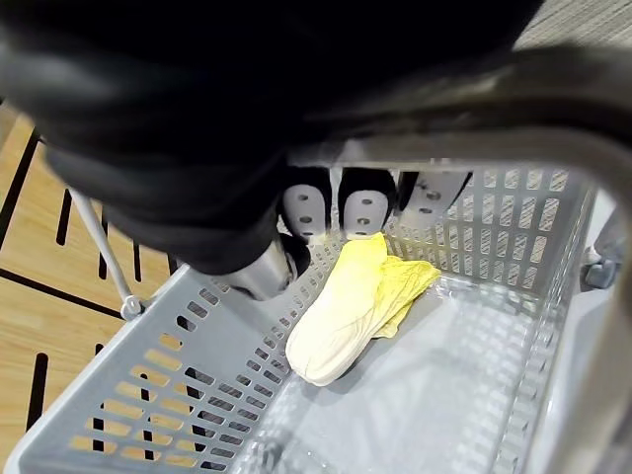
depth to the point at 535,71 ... 0.041 meters
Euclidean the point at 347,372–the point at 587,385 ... 0.234 meters
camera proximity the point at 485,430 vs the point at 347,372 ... the point at 485,430
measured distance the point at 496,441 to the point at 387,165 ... 0.271 meters
